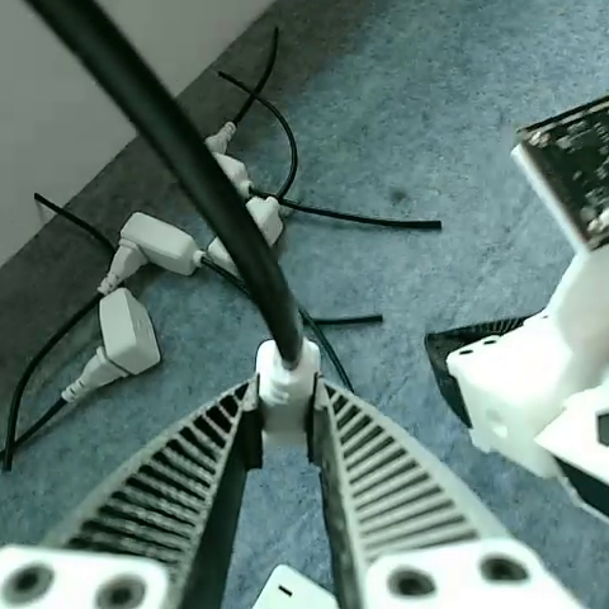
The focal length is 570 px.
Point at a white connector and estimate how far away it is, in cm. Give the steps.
Pixel: (286, 390)
Edge pixels: (259, 391), (312, 391)
Size in pixels = 312 - 259 = 53 px
Real size ≈ 1.2 cm
Distance = focal length × real size / size in pixels = 570 × 1.2 / 53 = 12.9 cm
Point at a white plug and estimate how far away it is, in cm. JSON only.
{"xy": [130, 352], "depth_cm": 33.1}
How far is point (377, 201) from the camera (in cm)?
37.3
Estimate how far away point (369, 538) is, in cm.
8.3
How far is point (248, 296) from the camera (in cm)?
36.1
